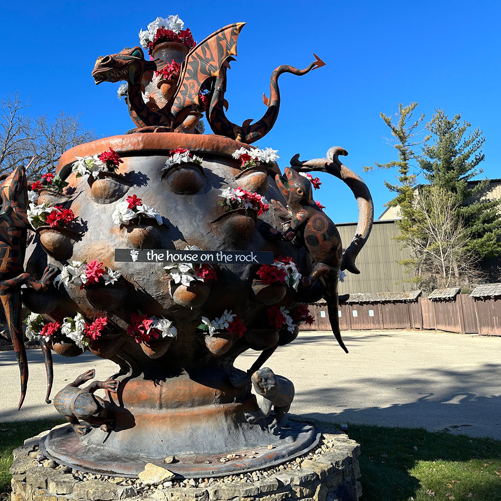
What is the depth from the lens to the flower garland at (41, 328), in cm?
458.2
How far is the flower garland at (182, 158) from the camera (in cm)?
392.0
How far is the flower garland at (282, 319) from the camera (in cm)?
415.6
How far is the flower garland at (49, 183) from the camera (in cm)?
441.8
